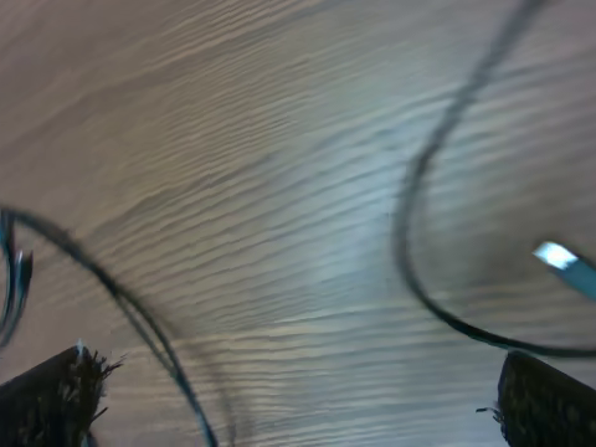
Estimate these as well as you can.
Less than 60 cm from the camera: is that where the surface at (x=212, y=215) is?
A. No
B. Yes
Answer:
B
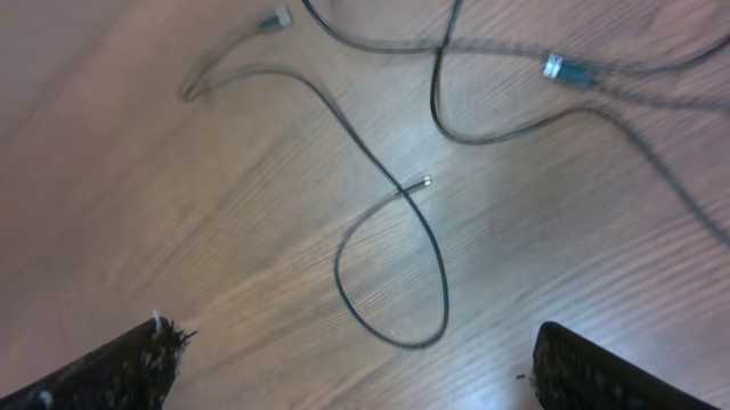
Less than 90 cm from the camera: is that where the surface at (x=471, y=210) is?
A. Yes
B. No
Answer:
A
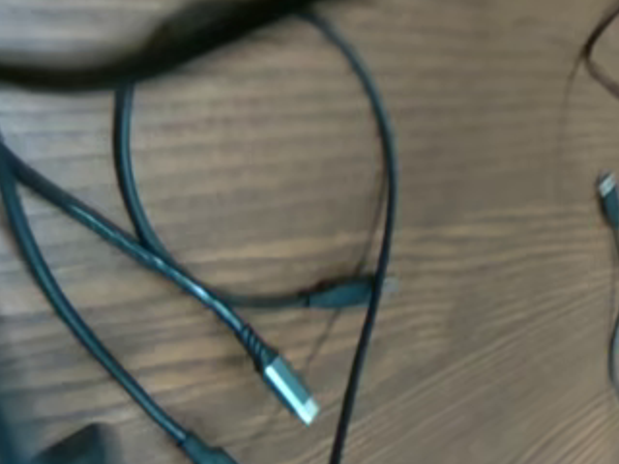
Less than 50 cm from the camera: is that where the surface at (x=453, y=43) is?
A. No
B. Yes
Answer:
B
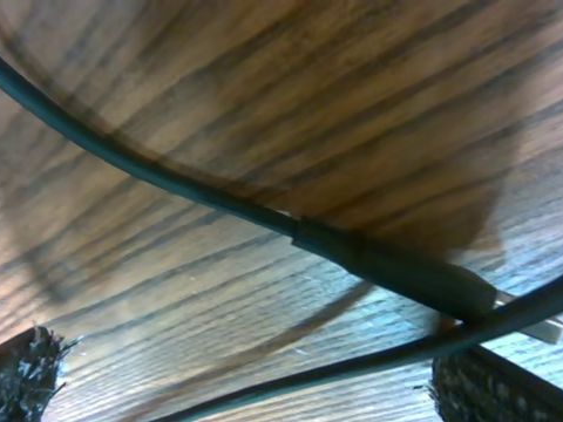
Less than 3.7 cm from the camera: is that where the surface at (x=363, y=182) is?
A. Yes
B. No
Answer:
B
